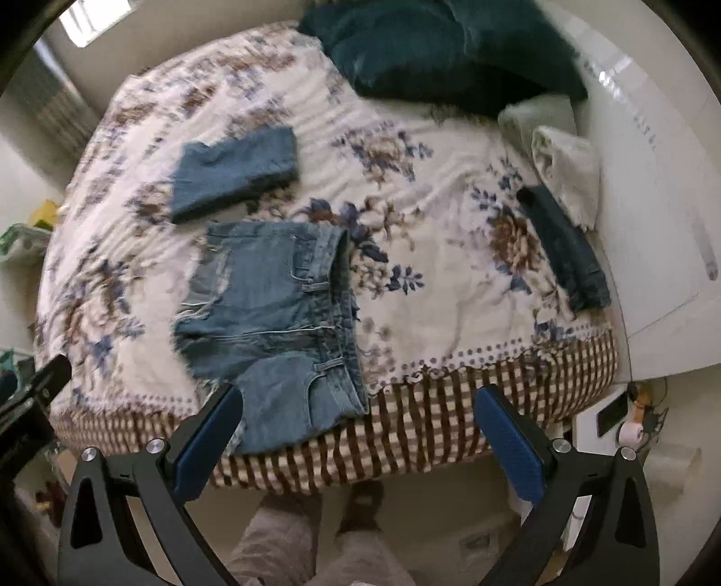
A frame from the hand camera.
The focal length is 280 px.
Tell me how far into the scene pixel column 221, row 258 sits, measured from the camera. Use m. 0.503 m
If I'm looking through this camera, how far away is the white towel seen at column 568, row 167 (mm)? 464 mm
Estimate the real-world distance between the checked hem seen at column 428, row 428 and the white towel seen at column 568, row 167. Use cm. 67.1 cm
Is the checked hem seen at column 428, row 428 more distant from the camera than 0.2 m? Yes
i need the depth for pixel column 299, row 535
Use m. 0.408 m
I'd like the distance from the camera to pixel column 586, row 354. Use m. 0.467 m
